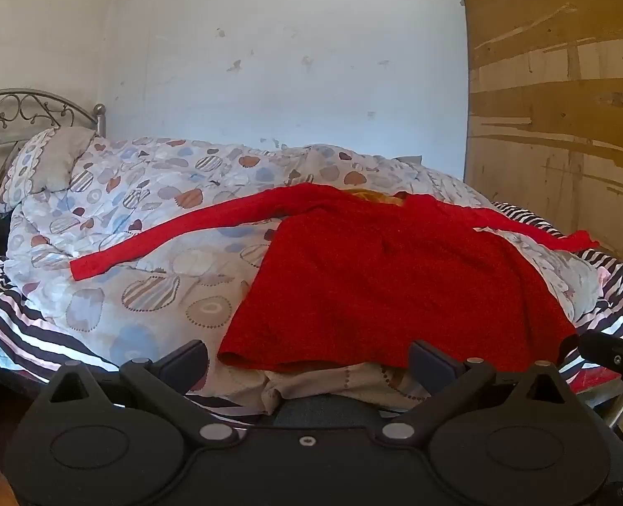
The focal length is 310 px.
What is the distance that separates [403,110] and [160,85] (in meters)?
1.48

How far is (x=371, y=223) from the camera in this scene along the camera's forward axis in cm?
49.9

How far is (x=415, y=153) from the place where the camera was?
5.630 ft

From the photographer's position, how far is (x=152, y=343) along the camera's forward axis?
0.29 m

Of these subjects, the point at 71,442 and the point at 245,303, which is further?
the point at 245,303

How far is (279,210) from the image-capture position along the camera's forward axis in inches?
23.52

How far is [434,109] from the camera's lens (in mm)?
1621

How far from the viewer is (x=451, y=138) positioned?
1.68 meters

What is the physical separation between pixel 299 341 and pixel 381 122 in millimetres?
1677

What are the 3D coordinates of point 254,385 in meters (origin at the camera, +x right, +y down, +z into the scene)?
(-0.053, 0.121, 0.264)

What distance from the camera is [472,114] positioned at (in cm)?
156.4

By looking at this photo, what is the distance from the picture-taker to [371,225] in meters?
0.49

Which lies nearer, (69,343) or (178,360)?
(178,360)

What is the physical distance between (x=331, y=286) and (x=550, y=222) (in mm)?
1137

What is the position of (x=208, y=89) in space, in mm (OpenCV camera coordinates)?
(-608, -978, 1593)

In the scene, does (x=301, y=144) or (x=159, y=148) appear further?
(x=301, y=144)

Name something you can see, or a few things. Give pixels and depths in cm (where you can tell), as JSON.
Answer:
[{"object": "metal headboard", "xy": [22, 110]}, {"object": "patterned quilt", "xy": [151, 214], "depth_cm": 58.5}, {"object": "red garment", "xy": [387, 280], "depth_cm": 34.9}]

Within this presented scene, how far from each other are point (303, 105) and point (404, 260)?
1518 mm
